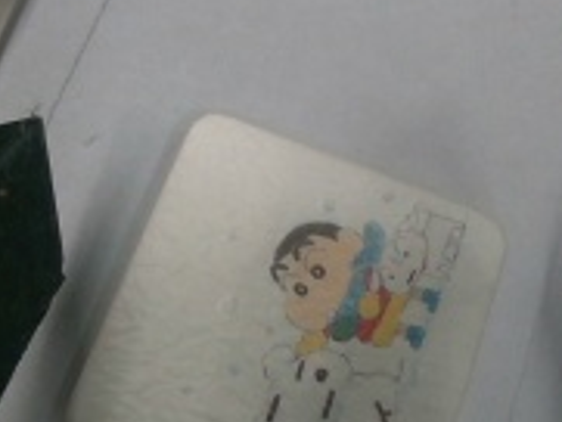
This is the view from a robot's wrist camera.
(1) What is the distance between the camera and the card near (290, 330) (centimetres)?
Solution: 10.9 centimetres
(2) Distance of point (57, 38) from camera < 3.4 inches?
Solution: no
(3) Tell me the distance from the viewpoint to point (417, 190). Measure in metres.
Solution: 0.115 metres
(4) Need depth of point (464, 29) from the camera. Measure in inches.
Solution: 5.1 inches
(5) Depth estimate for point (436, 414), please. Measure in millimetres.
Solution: 109 millimetres
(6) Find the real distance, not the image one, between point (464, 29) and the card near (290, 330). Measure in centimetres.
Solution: 6.6 centimetres
